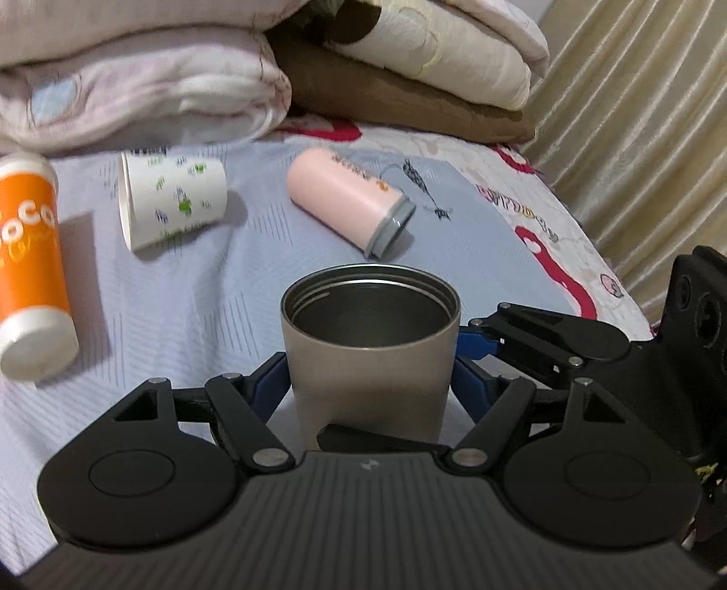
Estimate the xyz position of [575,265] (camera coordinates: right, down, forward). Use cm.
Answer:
(40.6, -3.0, 57.6)

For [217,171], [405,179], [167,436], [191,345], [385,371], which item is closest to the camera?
[167,436]

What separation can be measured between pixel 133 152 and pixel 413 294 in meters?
0.312

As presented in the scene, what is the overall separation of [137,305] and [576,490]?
24.6 cm

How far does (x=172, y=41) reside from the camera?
8.97 inches

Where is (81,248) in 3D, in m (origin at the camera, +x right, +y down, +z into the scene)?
(-0.223, -0.026, 0.193)

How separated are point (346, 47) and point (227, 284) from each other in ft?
1.314

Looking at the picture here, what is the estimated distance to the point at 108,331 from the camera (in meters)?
0.172

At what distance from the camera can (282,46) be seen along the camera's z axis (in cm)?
41.9

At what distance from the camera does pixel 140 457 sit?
0.166 feet

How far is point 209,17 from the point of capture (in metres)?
0.232

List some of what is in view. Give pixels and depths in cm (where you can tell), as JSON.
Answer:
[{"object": "tan metal cup", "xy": [369, 359], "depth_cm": 10.3}, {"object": "curtain", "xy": [636, 114], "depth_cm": 72.4}, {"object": "white paper cup", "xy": [173, 204], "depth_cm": 20.4}, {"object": "pink tumbler", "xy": [346, 204], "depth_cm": 27.8}, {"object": "grey patterned bedsheet", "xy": [182, 309], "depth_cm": 20.0}, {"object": "orange cup", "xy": [30, 272]}]

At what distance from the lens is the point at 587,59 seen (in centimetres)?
83.7

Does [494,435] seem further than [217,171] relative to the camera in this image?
No

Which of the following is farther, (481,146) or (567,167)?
(567,167)

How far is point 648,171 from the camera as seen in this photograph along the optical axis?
27.58 inches

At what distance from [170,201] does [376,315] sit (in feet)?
0.537

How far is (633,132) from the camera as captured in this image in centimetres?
74.6
